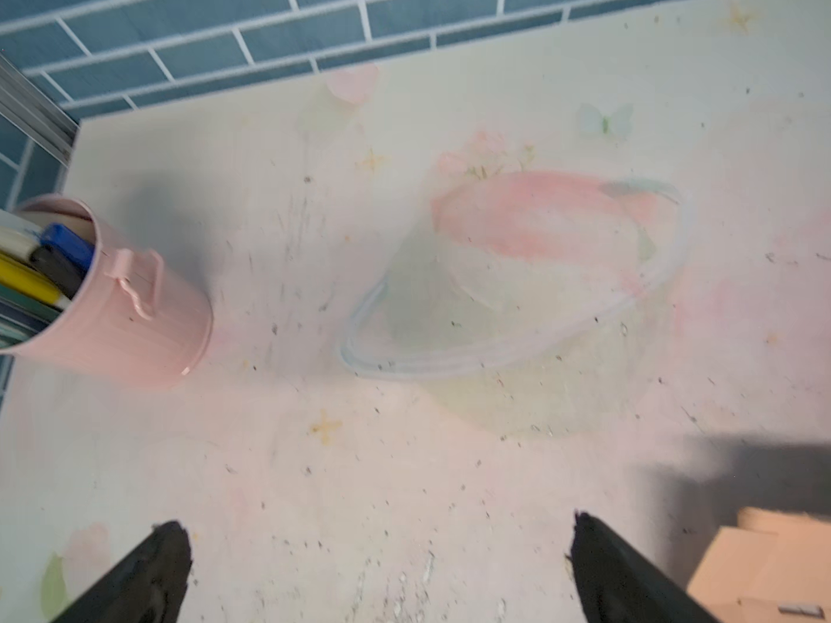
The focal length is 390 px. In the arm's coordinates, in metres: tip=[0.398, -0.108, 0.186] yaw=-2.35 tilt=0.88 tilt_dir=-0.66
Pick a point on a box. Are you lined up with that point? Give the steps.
Box: pixel (789, 571)
Going straight down, the gripper lands at: (421, 496)
Error right in the image ~ 0.190 m
Error up in the image ~ -0.032 m
Image right, in the arm's axes = (cos(yaw), sin(yaw)) = (cos(-2.35), sin(-2.35)) = (-0.703, -0.711)
Image up, in the arm's axes = (-sin(yaw), cos(yaw)) = (0.711, -0.703)
Move = error right * image right + error up * image up = 0.190 * (-0.703, -0.711) + (-0.032) * (0.711, -0.703) = (-0.156, -0.113) m
Target = tip + move = (0.398, -0.108) + (-0.156, -0.113) = (0.242, -0.221) m
Distance to move = sqrt((-0.156)**2 + (-0.113)**2) = 0.193 m
Lined up (within 0.02 m)? 0.193 >= 0.02, so no
